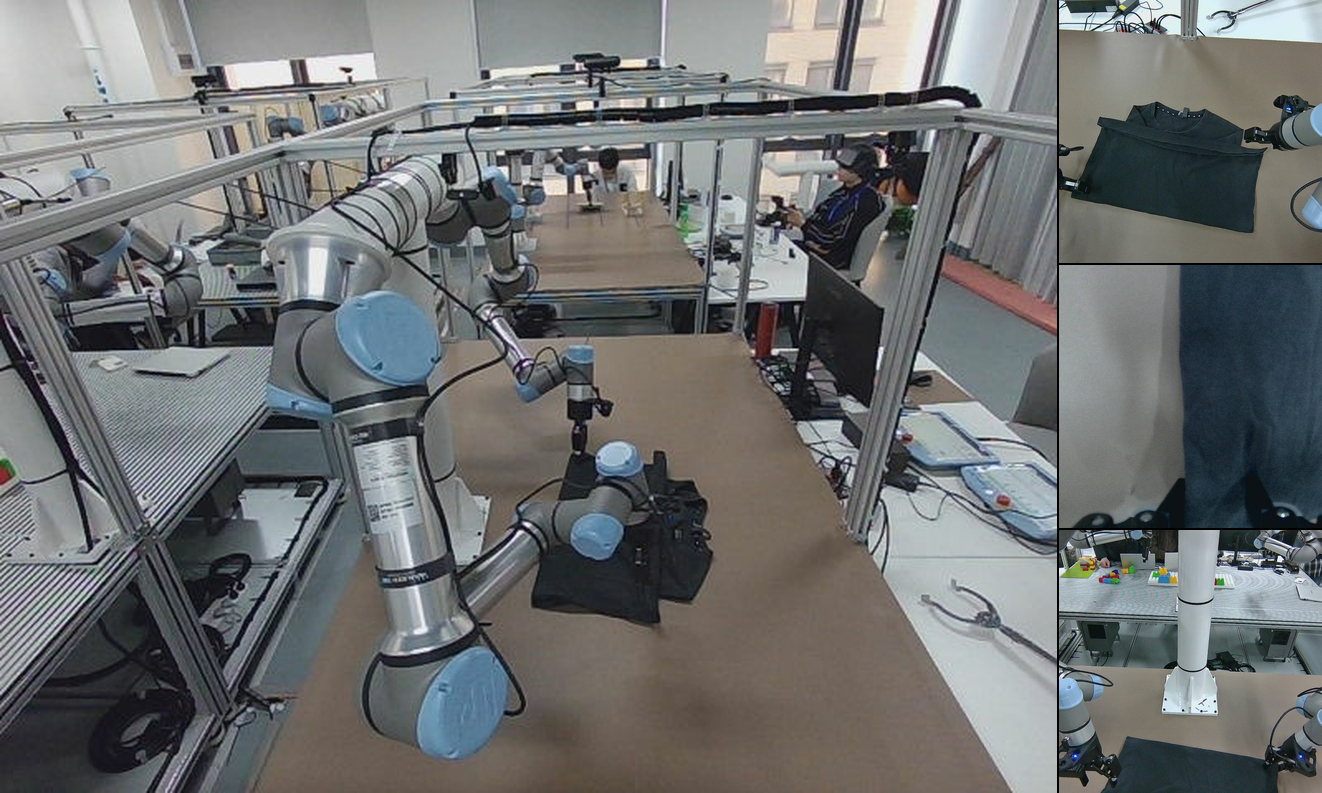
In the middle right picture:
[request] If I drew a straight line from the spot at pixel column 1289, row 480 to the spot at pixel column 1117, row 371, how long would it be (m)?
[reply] 0.132 metres
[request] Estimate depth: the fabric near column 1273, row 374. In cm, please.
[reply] 14.6 centimetres
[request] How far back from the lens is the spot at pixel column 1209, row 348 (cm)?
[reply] 13.6 centimetres
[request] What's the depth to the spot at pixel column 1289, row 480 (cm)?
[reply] 17.2 centimetres
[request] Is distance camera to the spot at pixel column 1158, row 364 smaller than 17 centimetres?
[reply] yes
